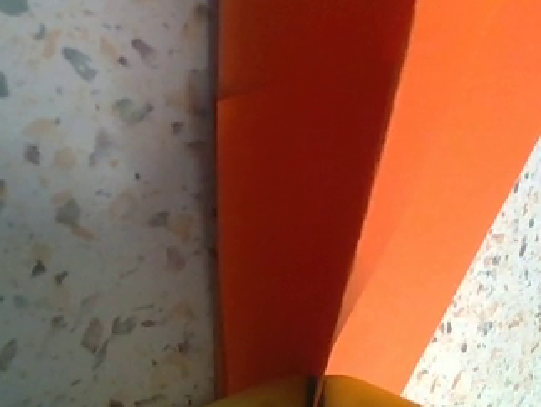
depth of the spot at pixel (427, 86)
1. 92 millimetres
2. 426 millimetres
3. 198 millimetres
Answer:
1. 92 millimetres
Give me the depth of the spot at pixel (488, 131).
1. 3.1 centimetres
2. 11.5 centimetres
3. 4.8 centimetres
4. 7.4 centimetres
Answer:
2. 11.5 centimetres
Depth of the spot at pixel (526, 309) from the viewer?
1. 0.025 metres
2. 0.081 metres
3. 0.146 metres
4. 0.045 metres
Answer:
3. 0.146 metres
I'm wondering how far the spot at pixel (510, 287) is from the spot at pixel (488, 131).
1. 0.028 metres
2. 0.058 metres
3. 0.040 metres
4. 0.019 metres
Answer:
3. 0.040 metres
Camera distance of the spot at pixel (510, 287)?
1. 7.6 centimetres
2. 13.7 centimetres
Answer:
2. 13.7 centimetres
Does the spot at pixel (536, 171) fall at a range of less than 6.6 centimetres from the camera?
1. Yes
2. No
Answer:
2. No
